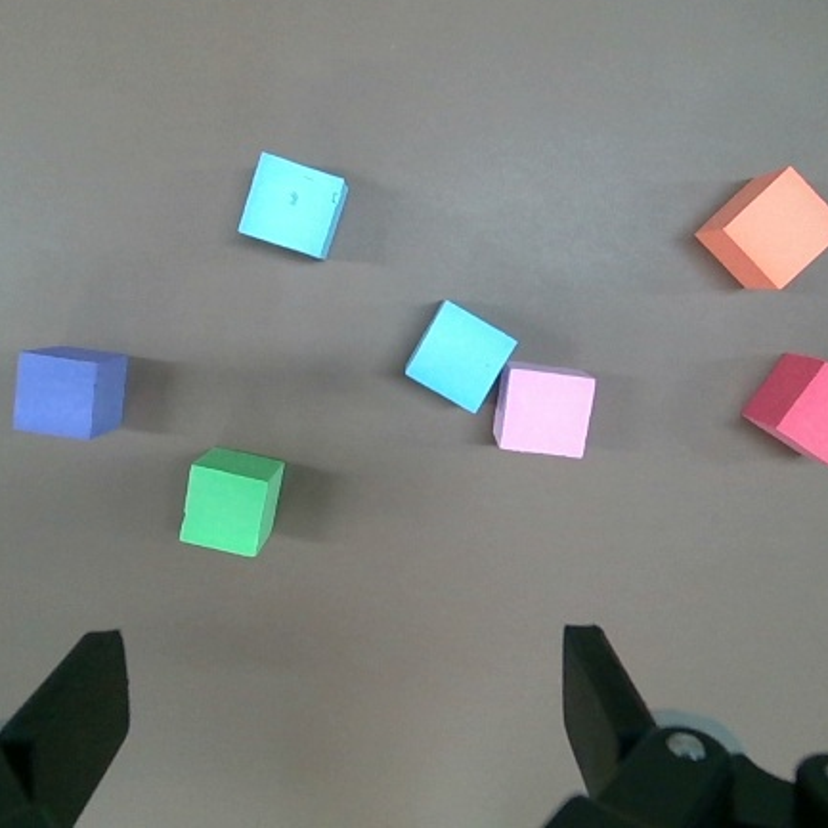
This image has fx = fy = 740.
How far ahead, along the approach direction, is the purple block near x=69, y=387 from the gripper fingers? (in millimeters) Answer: 382 millimetres
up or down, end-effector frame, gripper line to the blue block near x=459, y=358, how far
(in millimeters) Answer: Up 26 millimetres
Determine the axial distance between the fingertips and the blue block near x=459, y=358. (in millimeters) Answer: 375 millimetres
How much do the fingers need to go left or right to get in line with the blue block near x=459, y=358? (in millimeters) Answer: Right 61 millimetres
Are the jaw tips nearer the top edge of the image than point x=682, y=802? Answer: Yes
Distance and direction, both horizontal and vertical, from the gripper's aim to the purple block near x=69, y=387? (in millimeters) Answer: Left 224 millimetres and up 5 millimetres
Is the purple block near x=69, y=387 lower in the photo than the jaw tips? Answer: No
